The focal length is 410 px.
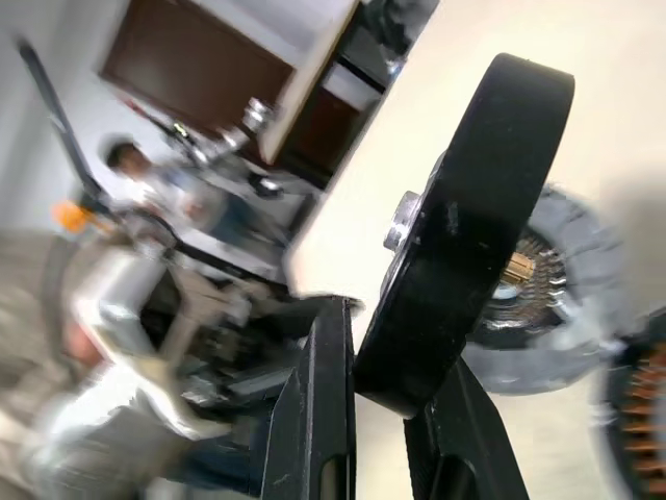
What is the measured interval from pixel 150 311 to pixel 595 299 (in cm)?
17.7

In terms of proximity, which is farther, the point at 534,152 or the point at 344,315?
the point at 344,315

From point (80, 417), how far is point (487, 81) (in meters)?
0.28

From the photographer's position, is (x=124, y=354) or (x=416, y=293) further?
(x=124, y=354)

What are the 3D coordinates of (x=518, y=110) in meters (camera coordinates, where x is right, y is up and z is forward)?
(0.029, 0.021, 0.063)

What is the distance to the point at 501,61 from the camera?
0.07 m

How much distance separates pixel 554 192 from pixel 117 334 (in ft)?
0.62

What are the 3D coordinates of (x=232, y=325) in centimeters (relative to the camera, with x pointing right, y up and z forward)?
(-5.0, -4.1, 21.5)

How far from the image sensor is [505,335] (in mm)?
152

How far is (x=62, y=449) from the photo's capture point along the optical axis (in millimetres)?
243

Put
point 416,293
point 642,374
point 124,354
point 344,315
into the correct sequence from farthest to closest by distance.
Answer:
1. point 124,354
2. point 642,374
3. point 344,315
4. point 416,293

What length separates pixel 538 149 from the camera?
61 mm

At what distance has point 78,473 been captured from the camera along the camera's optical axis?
0.24m

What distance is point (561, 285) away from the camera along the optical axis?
15.1 cm

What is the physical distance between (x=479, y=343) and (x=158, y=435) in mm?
205

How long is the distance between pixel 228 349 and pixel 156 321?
0.04 metres

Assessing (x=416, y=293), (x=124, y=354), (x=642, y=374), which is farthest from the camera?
(x=124, y=354)

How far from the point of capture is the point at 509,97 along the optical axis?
0.06m

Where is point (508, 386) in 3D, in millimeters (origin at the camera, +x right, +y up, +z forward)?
(63, -49, 144)

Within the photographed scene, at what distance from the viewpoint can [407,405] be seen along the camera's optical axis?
0.225 ft

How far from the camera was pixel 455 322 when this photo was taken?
6.1 cm

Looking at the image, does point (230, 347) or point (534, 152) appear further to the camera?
point (230, 347)
